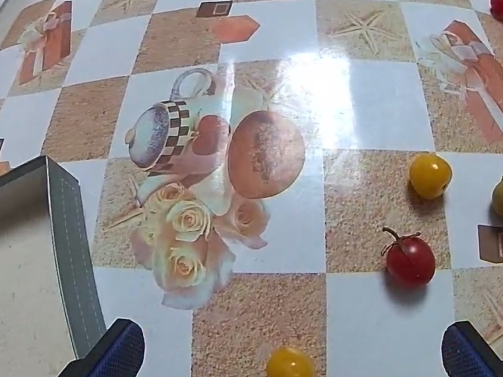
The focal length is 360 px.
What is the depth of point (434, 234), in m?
0.17
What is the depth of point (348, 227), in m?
0.17
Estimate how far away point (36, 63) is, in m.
0.23
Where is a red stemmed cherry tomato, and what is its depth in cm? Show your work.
Position in the image: (408, 258)
Endpoints: (408, 235), (408, 286)
Size in pixels = 286 - 235 = 51 px
Real size ≈ 2.3 cm
Depth = focal length × real size / size in pixels = 360 × 2.3 / 51 = 16.2 cm
